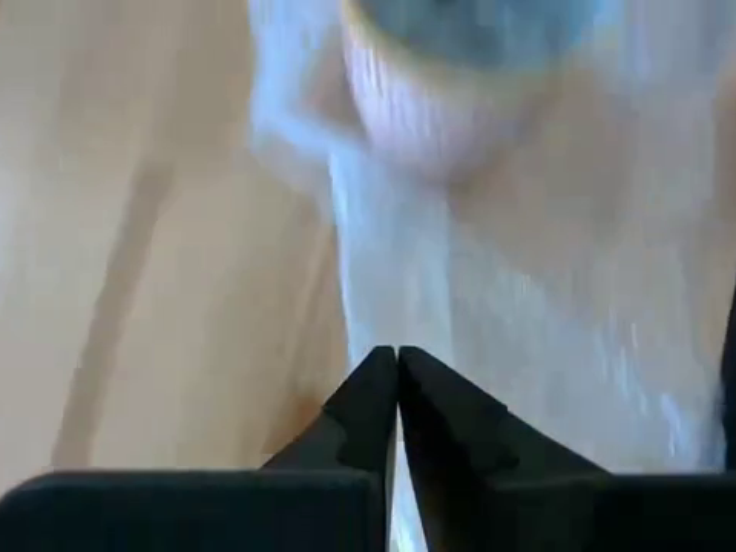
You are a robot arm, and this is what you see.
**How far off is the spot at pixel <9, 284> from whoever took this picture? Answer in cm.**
23.1 cm

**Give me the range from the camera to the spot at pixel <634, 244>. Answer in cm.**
24.4 cm

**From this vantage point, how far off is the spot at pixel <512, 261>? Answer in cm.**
24.0 cm

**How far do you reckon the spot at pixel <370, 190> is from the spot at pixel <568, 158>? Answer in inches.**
3.9 in

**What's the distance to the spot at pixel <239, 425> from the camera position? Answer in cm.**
22.9 cm

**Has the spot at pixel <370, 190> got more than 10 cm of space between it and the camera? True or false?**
true

